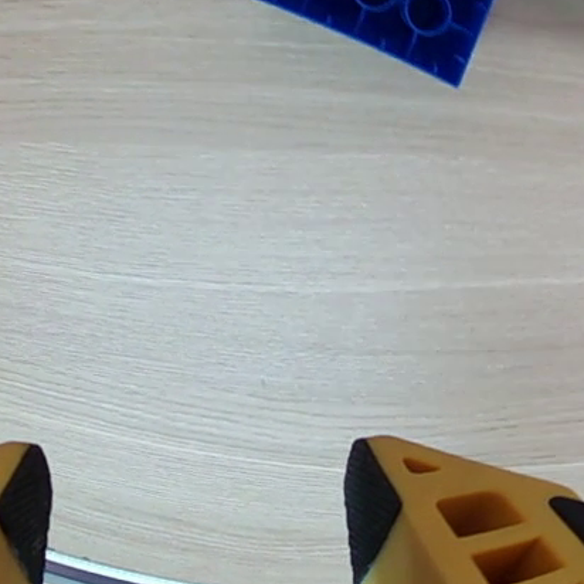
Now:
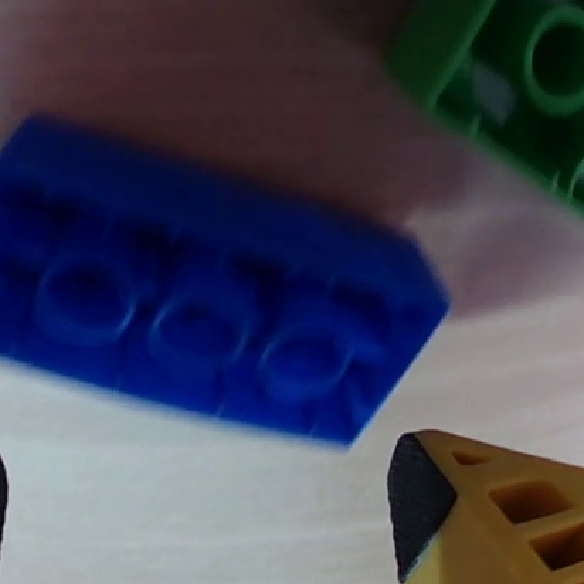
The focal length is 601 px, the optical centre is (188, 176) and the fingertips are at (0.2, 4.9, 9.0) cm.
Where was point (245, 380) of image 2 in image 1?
[396, 27]
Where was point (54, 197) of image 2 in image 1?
out of view
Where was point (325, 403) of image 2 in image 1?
[440, 58]
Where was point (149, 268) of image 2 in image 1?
out of view
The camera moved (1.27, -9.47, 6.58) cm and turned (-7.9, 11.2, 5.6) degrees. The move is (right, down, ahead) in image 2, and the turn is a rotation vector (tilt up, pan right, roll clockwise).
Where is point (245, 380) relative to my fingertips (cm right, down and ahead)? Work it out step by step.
In image 1: (396, 27)
Lens distortion: small
Without the rotation = (396, 27) rotated by (7.9, -11.2, -5.6) degrees = (258, -70)
Parallax in y = -70 − 380 = -450 px
Pixels from centre = -70 − 176 = -246 px
Depth = (focal length × move down − pixels from centre × move ahead) / parallax = (601 × (-9.47) − (-246) × 6.58) / (-450) = (-5691.47 − (-1618.68)) / (-450) = -4072.79 / (-450) = 9.1 cm
Right of the camera = (x − centre x) × depth / focal length = (245 − 188) × 9.1 / 601 = 0.9 cm
Down from the camera = (y − centre y) × depth / focal length = (380 − 176) × 9.1 / 601 = 3.1 cm
From the fingertips = (right, down, depth) − fingertips = (0.9, 3.1, 9.1) − (0.2, 4.9, 9.0) = (0.7, -1.8, 0.1) cm
Between the fingers? maybe
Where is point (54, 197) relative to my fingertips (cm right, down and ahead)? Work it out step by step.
In image 1: out of view, so can't triangulate
Depth ≈ 8.0 cm
Right of the camera = (x − centre x) × depth / focal length = (54 − 188) × 8.0 / 601 = -1.8 cm
Down from the camera = (y − centre y) × depth / focal length = (197 − 176) × 8.0 / 601 = 0.3 cm
From the fingertips = (right, down, depth) − fingertips = (-1.8, 0.3, 8.0) − (0.2, 4.9, 9.0) = (-2.0, -4.6, -1.0) cm
Between the fingers? no
